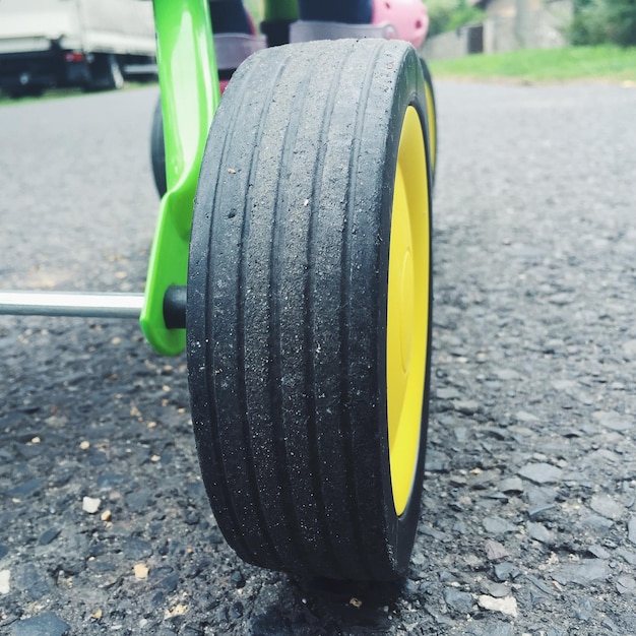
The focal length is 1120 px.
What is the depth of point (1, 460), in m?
0.468
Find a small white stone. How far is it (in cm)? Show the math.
Pixel: (499, 605)
Edge pixels: (478, 599), (516, 608)
Size in the image = √((516 − 478)² + (608 − 599)²) = 39 px
Actual size ≈ 1.3 cm
Distance = focal length × actual size / size in the image = 1120 × 1.3 / 39 = 37.3 cm
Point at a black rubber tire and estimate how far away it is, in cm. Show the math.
Pixel: (304, 308)
Edge pixels: (304, 576), (308, 44)
Size in the image = √((308 − 304)² + (576 − 44)²) = 532 px
Actual size ≈ 15.5 cm
Distance = focal length × actual size / size in the image = 1120 × 15.5 / 532 = 32.6 cm
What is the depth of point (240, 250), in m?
0.324
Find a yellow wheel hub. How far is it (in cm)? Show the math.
Pixel: (407, 308)
Edge pixels: (401, 512), (410, 107)
Size in the image = √((410 − 401)² + (512 − 107)²) = 405 px
Actual size ≈ 14.1 cm
Distance = focal length × actual size / size in the image = 1120 × 14.1 / 405 = 39.0 cm
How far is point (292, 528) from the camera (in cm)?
33.7
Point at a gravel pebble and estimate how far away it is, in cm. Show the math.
Pixel: (541, 472)
Edge pixels: (519, 470), (561, 474)
Size in the image = √((561 − 519)² + (474 − 470)²) = 42 px
Actual size ≈ 1.6 cm
Distance = focal length × actual size / size in the image = 1120 × 1.6 / 42 = 42.7 cm
